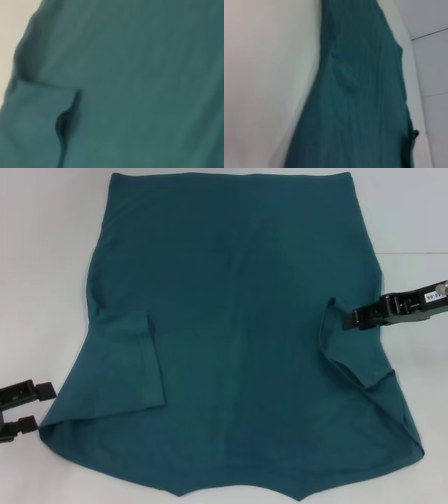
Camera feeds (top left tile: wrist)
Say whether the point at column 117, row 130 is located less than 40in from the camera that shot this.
yes
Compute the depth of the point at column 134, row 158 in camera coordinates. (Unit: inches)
~16.1in
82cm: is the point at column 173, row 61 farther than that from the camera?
no
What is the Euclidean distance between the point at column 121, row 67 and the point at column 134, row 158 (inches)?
~3.8in
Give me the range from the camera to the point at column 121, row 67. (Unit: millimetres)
~470mm
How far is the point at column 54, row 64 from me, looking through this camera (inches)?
~20.9in
